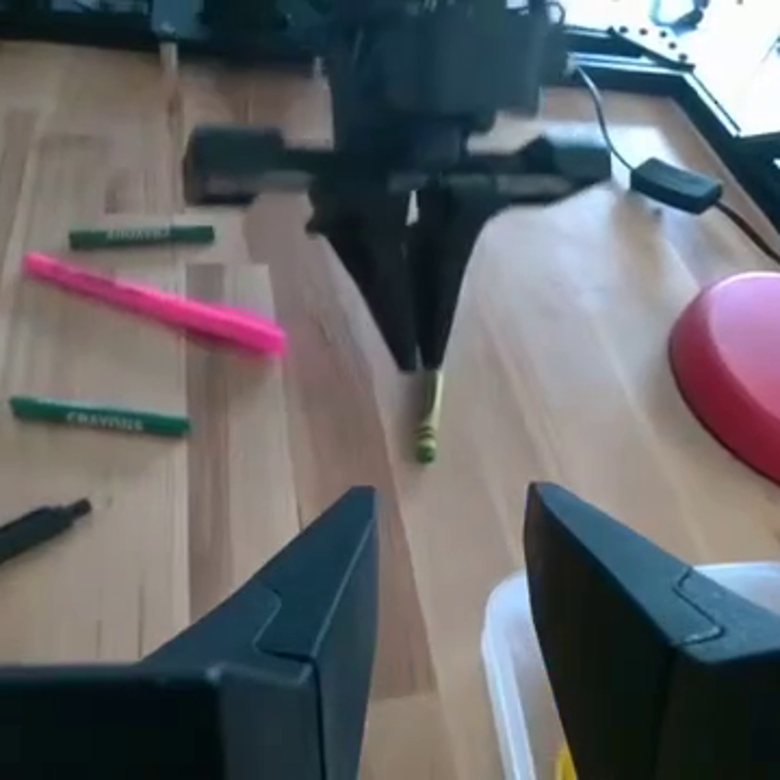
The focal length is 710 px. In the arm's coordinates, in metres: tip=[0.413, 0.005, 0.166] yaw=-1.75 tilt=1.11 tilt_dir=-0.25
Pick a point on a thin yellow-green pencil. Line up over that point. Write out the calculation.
Thin yellow-green pencil: pixel (432, 412)
Going straight down, the gripper lands: below the image
Error right in the image ≈ 0.035 m
Error up in the image ≈ 0.160 m
Image right, in the arm's axes = (cos(yaw), sin(yaw)) = (cos(-1.75), sin(-1.75)) = (-0.178, -0.984)
Image up, in the arm's axes = (-sin(yaw), cos(yaw)) = (0.984, -0.178)
Move = error right * image right + error up * image up = 0.035 * (-0.178, -0.984) + 0.160 * (0.984, -0.178) = (0.151, -0.063) m
Goal = tip + move = (0.413, 0.005) + (0.151, -0.063) = (0.564, -0.058) m
Length of the move = sqrt(0.151^2 + (-0.063)^2) = 0.164 m
Lined up to begin with (within 0.02 m)? 0.164 >= 0.02, so no
